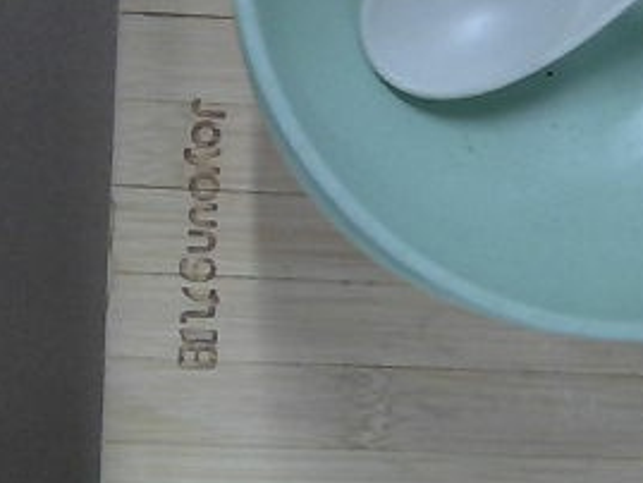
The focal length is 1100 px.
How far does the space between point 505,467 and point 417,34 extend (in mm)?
129

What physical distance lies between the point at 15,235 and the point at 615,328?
0.18 m

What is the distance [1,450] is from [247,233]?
9.2 centimetres

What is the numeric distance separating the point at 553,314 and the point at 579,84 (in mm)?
74

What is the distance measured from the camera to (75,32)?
29.7 centimetres

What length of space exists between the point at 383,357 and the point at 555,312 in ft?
0.38

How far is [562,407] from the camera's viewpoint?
0.972ft

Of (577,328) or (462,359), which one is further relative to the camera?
(462,359)

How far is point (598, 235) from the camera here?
21.7cm

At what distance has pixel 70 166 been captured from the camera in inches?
11.82

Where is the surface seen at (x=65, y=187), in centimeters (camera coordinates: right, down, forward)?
(-6.9, -1.5, 30.1)

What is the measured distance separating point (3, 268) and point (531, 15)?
0.16 meters

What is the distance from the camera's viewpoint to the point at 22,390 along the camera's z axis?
0.30m

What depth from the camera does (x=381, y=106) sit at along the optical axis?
22.5cm

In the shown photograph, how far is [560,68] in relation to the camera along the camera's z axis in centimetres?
23.5

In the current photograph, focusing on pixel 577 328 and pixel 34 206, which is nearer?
pixel 577 328

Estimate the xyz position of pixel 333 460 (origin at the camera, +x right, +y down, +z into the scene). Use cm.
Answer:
(0.3, 5.8, 29.5)

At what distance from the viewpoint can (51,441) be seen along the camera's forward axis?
0.31 meters

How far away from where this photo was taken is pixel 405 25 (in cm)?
22.4

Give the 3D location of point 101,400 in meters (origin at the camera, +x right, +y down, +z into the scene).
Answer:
(-0.060, 0.044, 0.307)
